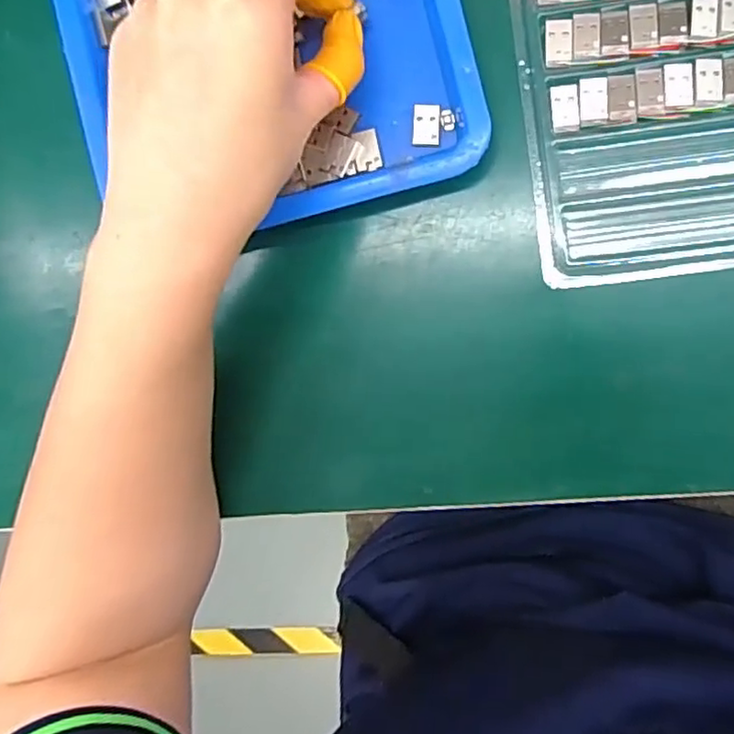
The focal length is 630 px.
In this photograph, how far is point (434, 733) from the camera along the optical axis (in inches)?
11.45

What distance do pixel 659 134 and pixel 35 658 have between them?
1.093 ft

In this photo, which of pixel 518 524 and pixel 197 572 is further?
pixel 518 524

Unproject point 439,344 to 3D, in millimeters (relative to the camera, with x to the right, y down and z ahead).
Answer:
(37, -12, 289)

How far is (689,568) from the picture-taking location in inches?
14.70

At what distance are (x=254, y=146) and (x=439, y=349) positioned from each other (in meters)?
0.121

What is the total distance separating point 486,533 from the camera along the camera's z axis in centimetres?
43.6

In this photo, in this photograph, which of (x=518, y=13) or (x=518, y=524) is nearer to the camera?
(x=518, y=13)

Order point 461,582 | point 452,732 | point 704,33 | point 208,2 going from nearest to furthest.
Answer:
1. point 208,2
2. point 704,33
3. point 452,732
4. point 461,582

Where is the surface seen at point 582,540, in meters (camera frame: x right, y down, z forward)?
(0.143, 0.109, 0.406)

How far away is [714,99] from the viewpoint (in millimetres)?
233

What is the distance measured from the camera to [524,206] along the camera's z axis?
269 millimetres

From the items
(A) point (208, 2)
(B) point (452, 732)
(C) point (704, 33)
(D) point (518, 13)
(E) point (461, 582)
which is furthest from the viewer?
(E) point (461, 582)

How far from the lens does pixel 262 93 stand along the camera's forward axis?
0.700 ft

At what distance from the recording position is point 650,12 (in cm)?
23.5

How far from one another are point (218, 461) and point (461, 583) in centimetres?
18.4

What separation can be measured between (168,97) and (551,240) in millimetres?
159

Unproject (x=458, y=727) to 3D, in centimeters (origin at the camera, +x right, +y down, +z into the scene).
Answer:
(4.4, 15.1, 29.2)

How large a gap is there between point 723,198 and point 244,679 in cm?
118.7

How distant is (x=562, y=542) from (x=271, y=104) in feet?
1.061

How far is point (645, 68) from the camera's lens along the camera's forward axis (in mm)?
240

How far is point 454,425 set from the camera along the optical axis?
0.289 meters
